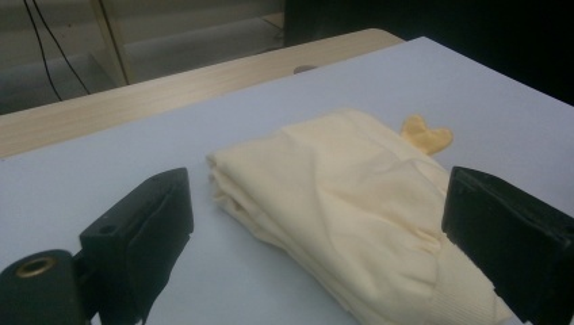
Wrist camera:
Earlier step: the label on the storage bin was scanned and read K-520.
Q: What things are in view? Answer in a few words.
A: Folded cream fabric, table, gripper fingers, dark cables
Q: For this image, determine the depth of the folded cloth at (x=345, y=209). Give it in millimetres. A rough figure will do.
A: Along the camera's viewing axis, the folded cloth at (x=345, y=209) is 199 millimetres out.
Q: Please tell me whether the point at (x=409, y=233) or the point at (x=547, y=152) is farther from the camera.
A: Of the point at (x=409, y=233) and the point at (x=547, y=152), the one farther from the camera is the point at (x=547, y=152).
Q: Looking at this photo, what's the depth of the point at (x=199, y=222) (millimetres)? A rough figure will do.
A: The point at (x=199, y=222) sits 221 millimetres from the camera.
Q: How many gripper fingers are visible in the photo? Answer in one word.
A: Two
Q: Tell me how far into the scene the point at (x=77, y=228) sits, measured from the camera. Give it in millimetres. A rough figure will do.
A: The photo places the point at (x=77, y=228) at a depth of 207 millimetres.
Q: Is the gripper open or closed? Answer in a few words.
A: It is open
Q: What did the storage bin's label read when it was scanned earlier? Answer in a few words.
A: K-520
